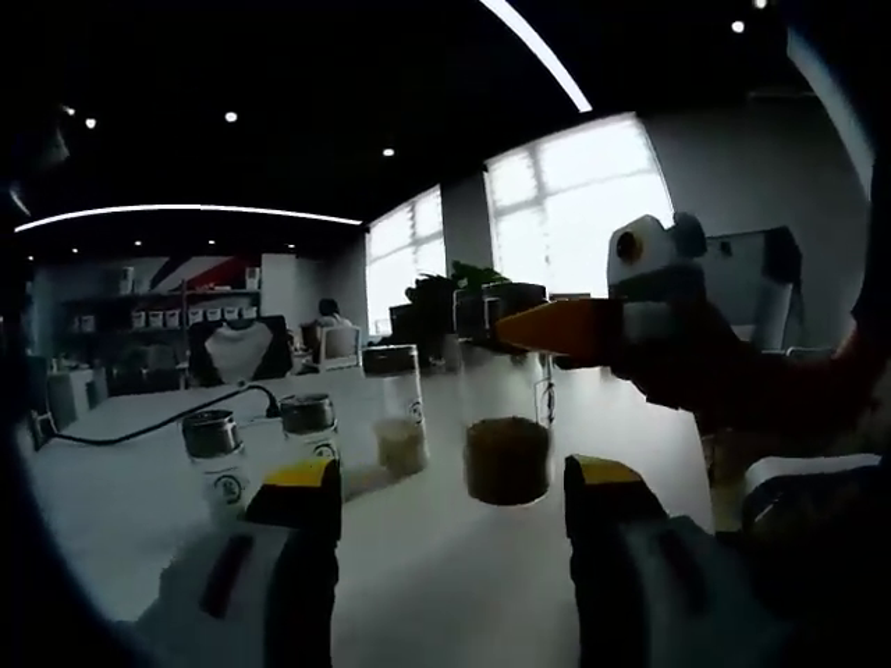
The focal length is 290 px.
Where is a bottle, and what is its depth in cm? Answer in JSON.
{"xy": [215, 446], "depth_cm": 12.5}
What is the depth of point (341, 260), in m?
4.71
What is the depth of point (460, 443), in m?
0.33
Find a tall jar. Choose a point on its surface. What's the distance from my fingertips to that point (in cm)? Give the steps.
Where the fingertips would meet: at (450, 446), depth ≈ 12.4 cm
Tall jar: at (506, 382), depth ≈ 13.6 cm
Forward = object depth - fingertip depth = 13.6 - 12.4 = 1.2 cm
Right of the fingertips ≈ 2.6 cm
Down from the fingertips ≈ -2.8 cm
Total distance = √(forward² + right² + down²) = √(1.2² + 2.6² + (-2.8)²) = 4.0 cm
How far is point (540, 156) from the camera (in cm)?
235.9
